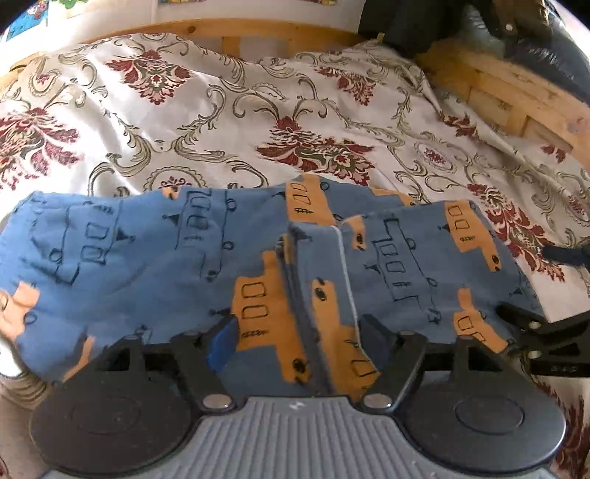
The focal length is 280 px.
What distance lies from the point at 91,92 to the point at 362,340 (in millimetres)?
433

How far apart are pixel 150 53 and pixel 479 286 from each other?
60.7cm

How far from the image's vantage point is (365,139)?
398 mm

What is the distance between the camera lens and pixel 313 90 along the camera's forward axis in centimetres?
43.9

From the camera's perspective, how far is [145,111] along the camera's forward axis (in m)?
0.301

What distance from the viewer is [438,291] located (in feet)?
0.621

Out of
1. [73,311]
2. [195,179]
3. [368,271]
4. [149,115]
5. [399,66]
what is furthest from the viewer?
[399,66]

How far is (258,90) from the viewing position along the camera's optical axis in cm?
40.8

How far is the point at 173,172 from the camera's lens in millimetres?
262

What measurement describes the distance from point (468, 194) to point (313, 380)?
0.321 metres

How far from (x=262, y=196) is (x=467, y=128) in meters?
0.451

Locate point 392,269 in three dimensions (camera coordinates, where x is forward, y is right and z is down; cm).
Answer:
(19.7, 7.2, 1.0)

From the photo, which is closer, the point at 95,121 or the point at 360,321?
the point at 360,321

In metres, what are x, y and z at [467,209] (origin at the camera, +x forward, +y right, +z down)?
(0.236, 0.172, -0.047)

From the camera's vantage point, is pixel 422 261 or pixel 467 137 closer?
pixel 422 261

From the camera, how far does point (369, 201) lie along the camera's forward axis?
255 millimetres

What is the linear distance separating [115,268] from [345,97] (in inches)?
19.15

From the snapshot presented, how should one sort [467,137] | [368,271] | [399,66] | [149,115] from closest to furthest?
[368,271] < [149,115] < [467,137] < [399,66]

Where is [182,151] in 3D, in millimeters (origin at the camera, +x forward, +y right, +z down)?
(291, -138, -125)

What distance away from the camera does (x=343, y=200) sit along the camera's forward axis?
0.257 m

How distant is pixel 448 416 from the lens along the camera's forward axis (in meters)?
0.052

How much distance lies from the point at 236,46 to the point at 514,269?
0.743 meters

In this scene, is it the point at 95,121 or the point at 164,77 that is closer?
the point at 95,121
